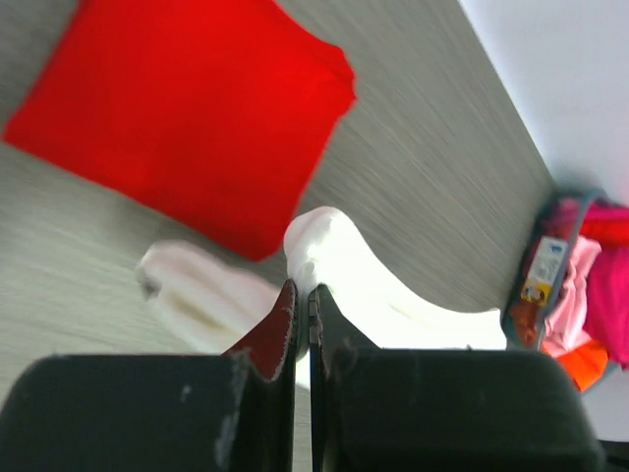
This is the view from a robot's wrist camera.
Relative to the camera, the spot at pixel (x=79, y=176) sits at a depth of 29 cm.
The spot at pixel (x=280, y=61) lies at roughly 35 cm from the camera.
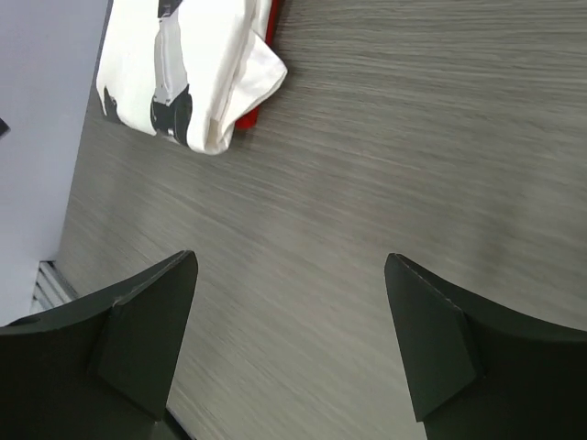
Relative to the camera, the spot at pixel (x=425, y=78) sits at a depth of 24 cm.
The spot at pixel (x=381, y=252) lies at roughly 26 cm from the camera.
